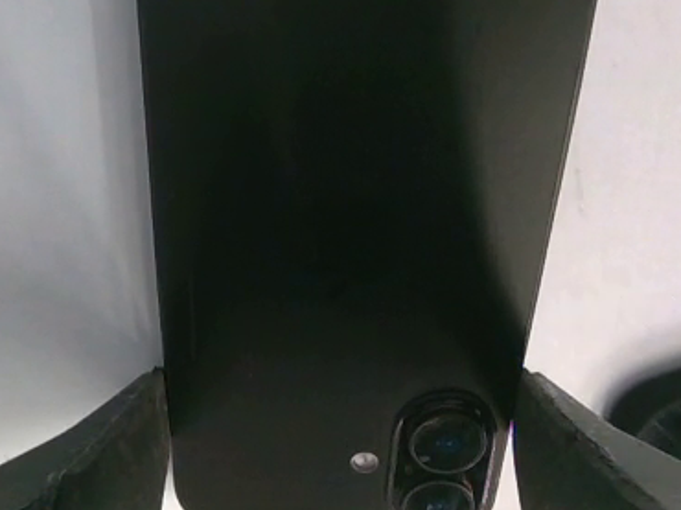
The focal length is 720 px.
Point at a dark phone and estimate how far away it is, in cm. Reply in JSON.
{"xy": [367, 28], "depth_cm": 10.9}
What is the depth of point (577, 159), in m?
0.165
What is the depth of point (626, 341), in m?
0.204
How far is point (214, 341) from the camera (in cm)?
13.5
